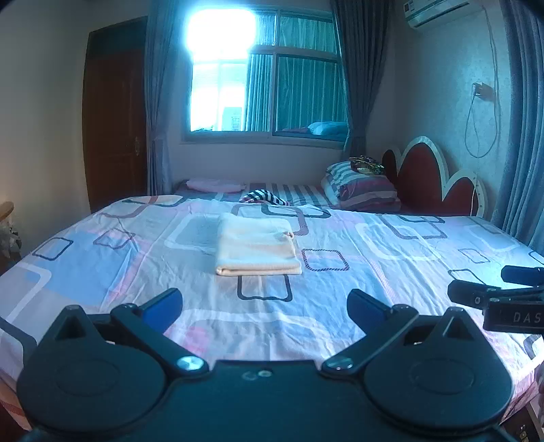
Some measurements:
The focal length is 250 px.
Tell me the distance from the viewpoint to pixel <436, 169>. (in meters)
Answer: The camera is 1.45 m from pixel <436, 169>.
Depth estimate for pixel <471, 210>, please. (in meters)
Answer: Pixel <471, 210> sits about 1.11 m away.
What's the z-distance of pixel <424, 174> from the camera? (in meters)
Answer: Roughly 1.61 m.
